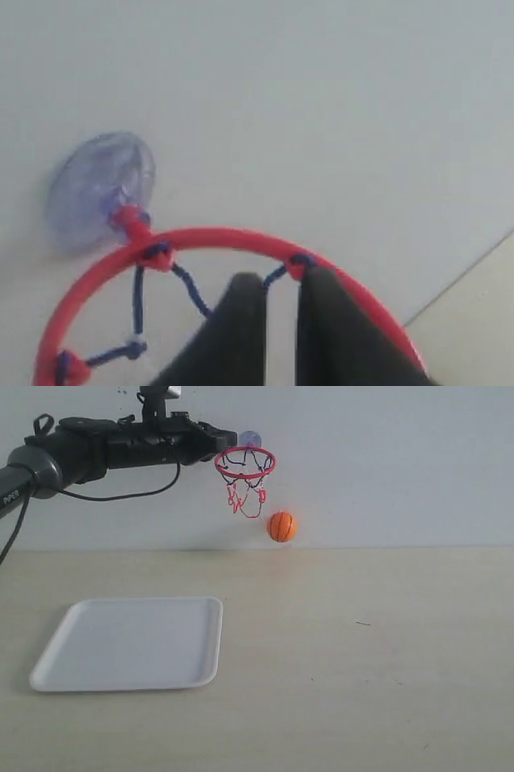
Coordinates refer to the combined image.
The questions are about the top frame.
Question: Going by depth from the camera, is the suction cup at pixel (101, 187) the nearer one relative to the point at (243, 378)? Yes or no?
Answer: No

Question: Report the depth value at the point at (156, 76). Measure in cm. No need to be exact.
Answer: Around 19 centimeters.

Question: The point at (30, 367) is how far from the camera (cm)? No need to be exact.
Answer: I'd estimate 21 centimeters.

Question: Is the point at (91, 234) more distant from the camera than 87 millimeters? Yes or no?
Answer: Yes

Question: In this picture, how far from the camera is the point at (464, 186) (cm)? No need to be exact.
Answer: About 45 centimeters from the camera.

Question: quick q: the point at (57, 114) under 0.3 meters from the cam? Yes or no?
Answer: Yes

